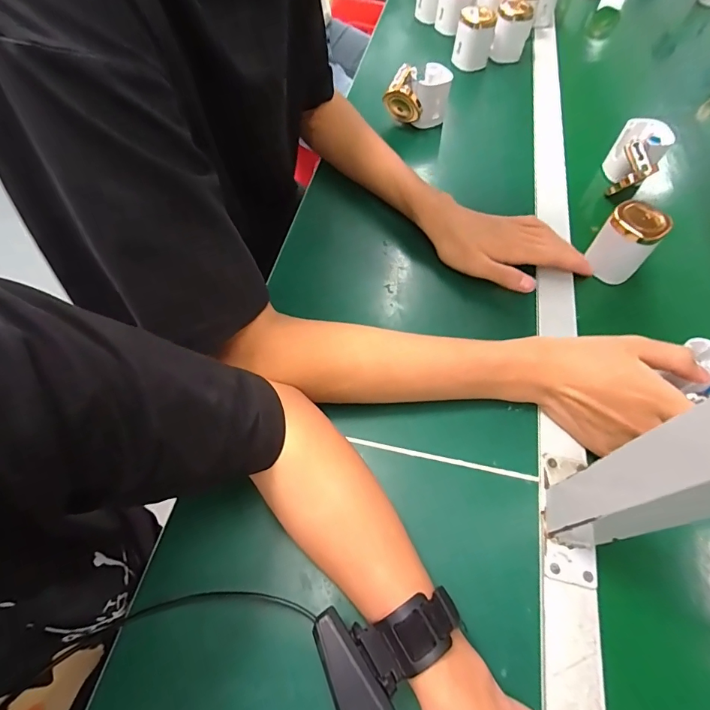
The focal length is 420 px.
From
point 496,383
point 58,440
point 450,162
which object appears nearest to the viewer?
point 58,440

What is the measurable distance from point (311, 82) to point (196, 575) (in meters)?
0.604

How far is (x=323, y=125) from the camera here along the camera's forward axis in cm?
54.0

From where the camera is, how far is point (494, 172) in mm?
839

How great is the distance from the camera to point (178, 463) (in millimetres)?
238

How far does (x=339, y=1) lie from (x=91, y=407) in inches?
78.56

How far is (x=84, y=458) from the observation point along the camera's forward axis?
192mm

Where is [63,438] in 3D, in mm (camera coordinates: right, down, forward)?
(-124, 36, 178)

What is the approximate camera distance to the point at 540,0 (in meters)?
0.779

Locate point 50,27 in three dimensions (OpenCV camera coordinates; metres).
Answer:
(-0.133, -0.143, 0.183)

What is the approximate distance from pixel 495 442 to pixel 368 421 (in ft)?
0.382

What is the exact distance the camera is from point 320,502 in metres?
0.286

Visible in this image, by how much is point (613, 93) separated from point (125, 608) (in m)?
1.626

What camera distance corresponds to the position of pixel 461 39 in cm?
70.5

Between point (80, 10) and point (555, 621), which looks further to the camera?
point (555, 621)

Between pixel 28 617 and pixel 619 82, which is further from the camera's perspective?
pixel 619 82

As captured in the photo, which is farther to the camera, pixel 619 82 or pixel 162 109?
pixel 619 82

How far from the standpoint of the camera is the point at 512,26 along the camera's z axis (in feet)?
2.341

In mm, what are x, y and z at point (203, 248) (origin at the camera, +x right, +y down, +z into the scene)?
(-102, -72, 282)

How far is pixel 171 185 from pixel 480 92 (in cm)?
72.6

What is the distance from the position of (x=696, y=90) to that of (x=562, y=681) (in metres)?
1.465

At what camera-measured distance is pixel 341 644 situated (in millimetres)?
268

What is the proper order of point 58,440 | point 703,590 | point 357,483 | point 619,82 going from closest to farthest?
point 58,440
point 357,483
point 703,590
point 619,82
